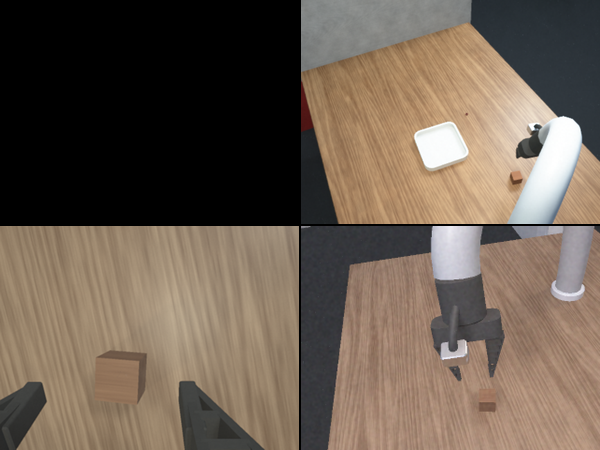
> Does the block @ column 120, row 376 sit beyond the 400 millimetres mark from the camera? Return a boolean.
false
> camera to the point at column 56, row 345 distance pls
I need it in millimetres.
215 millimetres
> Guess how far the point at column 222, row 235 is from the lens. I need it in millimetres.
182 millimetres
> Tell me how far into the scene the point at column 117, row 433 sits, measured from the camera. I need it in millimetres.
215 millimetres
